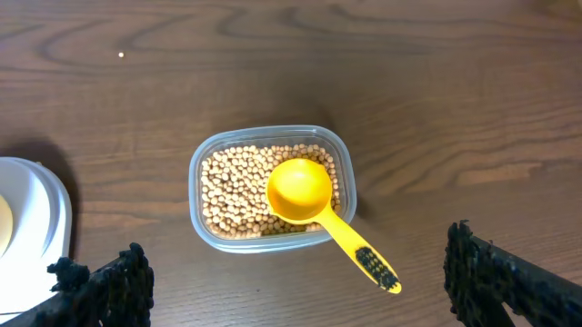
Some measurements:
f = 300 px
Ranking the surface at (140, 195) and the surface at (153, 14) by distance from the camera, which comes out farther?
The surface at (153, 14), I'd say.

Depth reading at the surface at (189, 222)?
14 in or so.

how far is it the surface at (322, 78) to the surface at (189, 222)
Just about 10 in.

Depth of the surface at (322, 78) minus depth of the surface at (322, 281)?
Estimated 3 in.

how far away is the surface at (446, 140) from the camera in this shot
15 in, roughly.

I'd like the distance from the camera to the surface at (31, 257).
Close to 12 in.

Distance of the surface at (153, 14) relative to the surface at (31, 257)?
About 13 in apart.

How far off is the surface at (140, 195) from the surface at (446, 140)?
Roughly 15 in.

